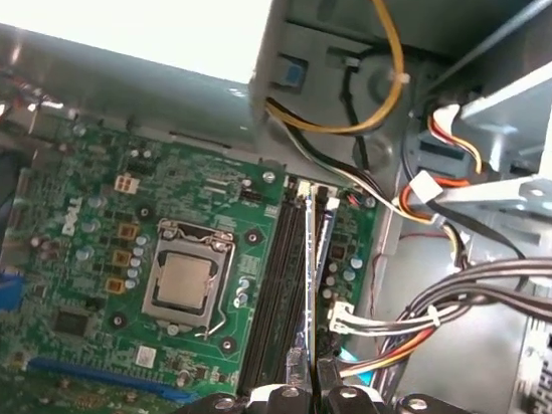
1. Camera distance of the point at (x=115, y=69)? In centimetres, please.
15.8 centimetres.
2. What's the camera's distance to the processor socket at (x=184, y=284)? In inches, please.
10.5 inches.
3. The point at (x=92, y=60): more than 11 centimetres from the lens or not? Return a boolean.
True
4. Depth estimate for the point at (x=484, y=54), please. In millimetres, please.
212 millimetres.
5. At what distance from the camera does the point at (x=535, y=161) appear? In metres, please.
0.266 metres.
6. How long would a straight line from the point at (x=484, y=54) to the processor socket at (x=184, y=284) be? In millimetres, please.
227 millimetres.
